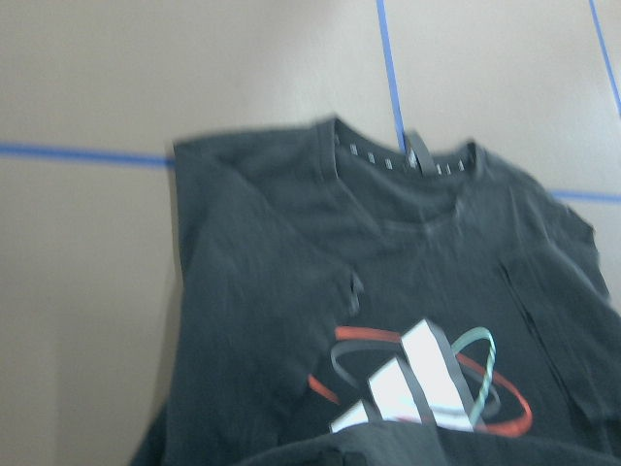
State how much farther from the camera point (105,54) is than point (41,349). Answer in a sentence.
Taking point (41,349) as the reference, point (105,54) is farther away by 0.075 meters.
I want to know how far point (402,415) is from the camera. Answer in a sentence.
Point (402,415) appears at a camera distance of 0.402 meters.
Is point (202,169) out past 0.2 meters from the camera?
Yes
I want the one farther from the camera, point (33,316) or point (371,154). Answer in a sentence.
Comparing how far point (33,316) and point (371,154) are from the camera, the farther is point (371,154).
Depth estimate for point (589,388), please. Answer in a sentence.
The distance from the camera to point (589,388) is 0.491 meters.
